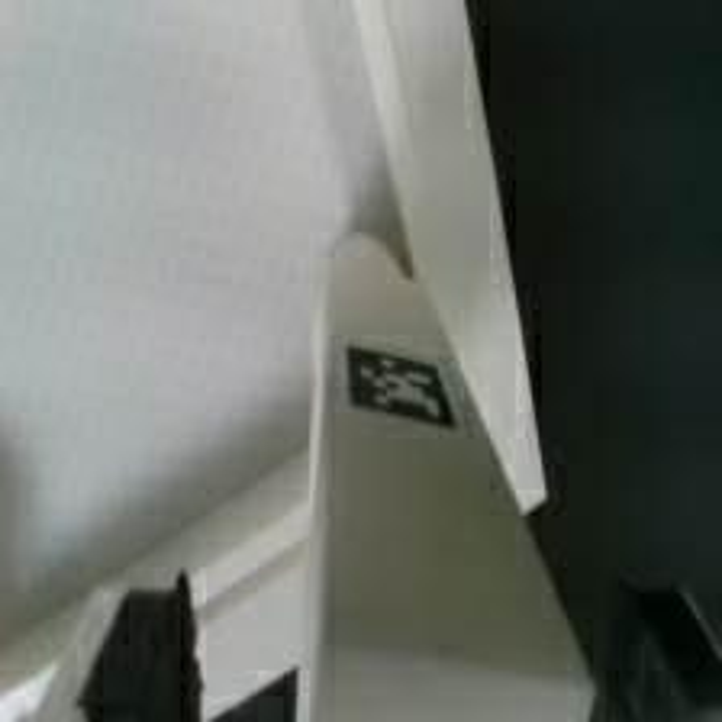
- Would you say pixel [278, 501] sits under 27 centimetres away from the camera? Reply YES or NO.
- YES
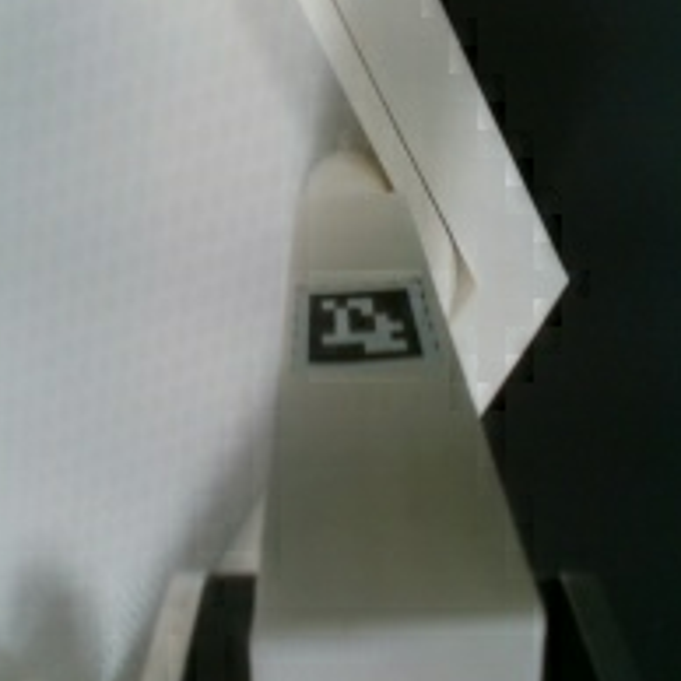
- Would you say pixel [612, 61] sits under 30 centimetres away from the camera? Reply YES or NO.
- YES
